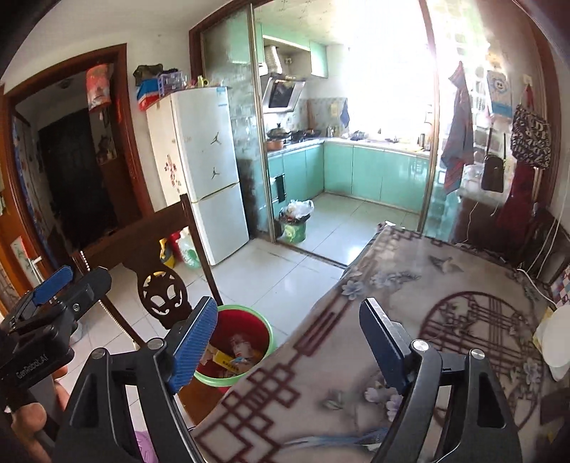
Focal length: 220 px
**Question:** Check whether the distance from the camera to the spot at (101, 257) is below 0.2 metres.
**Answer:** no

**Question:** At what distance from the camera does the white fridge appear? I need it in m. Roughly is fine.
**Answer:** around 1.5 metres

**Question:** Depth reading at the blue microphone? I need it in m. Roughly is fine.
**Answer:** no blue microphone in view

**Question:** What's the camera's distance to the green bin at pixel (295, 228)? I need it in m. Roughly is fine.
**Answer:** around 2.0 metres

